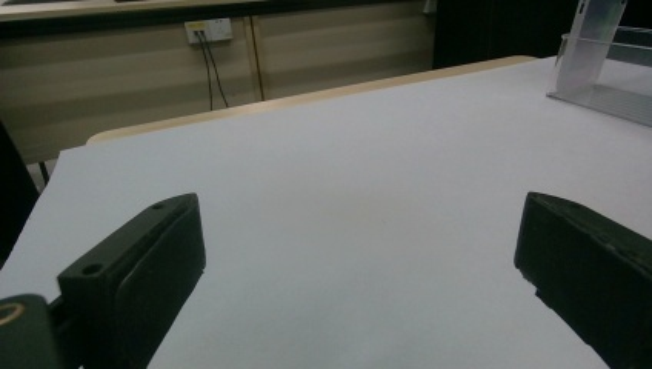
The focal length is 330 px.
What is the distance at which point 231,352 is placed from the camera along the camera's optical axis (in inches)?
6.42

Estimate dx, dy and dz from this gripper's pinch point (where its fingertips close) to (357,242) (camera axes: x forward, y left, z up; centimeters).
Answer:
(10.9, -1.1, -3.1)

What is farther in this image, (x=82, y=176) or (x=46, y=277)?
(x=82, y=176)

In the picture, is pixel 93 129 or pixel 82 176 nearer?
pixel 82 176

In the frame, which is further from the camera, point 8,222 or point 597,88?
point 8,222

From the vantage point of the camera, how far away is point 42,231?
249 mm

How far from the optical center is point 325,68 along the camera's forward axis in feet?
5.308

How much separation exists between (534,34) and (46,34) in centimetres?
166.6

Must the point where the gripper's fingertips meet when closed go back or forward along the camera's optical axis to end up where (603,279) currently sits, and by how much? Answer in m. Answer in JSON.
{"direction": "back", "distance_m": 0.046}

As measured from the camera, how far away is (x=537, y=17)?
1.155m

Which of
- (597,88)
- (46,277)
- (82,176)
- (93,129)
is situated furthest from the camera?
(93,129)

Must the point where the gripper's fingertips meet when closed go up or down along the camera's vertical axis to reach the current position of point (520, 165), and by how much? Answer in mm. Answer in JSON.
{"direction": "up", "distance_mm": 25}

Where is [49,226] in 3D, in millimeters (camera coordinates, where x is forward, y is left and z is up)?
(253, 211, -32)

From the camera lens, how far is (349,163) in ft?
1.012

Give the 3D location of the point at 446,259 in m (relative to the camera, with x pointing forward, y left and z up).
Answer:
(0.206, -0.074, -0.046)

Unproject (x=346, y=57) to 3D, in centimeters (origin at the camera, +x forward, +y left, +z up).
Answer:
(164.4, -9.9, 62.8)

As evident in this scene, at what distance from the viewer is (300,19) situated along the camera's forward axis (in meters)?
1.452

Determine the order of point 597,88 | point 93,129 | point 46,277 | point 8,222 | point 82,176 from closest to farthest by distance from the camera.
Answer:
point 46,277
point 82,176
point 597,88
point 8,222
point 93,129

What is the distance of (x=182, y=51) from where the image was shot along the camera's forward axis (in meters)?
1.292

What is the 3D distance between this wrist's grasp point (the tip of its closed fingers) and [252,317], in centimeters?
10.4

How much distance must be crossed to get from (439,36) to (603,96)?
45.00 inches

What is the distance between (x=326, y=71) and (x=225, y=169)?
4.692 feet

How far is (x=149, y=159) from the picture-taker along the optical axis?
33.4 cm

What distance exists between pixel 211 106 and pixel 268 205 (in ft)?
4.316

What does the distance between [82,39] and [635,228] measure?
4.902 feet

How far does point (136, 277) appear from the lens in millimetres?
63

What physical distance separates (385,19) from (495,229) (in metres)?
1.652
